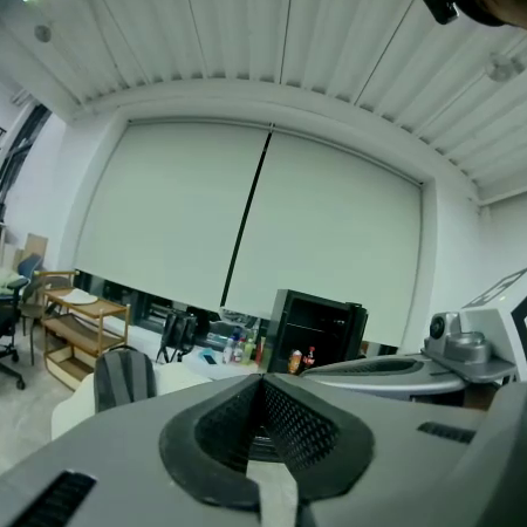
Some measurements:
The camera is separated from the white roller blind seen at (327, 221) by 1.37 m.
